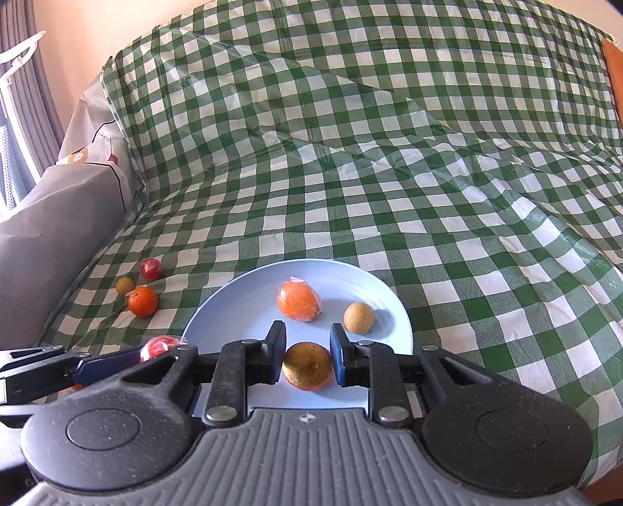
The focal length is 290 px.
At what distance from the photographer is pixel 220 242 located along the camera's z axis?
415 mm

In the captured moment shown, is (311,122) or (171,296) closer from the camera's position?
(171,296)

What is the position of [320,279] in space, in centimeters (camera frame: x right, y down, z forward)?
(1.3, 1.9, 29.7)

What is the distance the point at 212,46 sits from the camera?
0.485 m

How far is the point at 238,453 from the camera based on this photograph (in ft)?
0.147

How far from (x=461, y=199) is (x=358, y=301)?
0.255 metres

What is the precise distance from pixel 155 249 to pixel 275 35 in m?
0.486

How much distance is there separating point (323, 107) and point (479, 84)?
36.5 cm

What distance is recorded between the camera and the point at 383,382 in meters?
0.072

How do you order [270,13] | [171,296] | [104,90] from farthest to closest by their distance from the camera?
[104,90], [270,13], [171,296]

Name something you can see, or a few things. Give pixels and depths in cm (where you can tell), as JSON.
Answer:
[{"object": "small tan fruit", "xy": [358, 317], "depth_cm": 24.0}, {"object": "brown round fruit", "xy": [308, 364]}, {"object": "grey cushion", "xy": [47, 234]}]

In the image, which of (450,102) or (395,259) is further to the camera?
(450,102)

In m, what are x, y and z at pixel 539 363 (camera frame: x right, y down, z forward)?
(0.199, 0.089, 0.180)

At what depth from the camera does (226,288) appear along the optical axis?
0.956 ft

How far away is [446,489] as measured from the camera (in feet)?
0.110

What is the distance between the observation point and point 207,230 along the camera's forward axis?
0.442m

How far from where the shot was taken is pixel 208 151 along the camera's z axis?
22.25 inches

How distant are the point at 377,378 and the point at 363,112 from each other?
563 millimetres
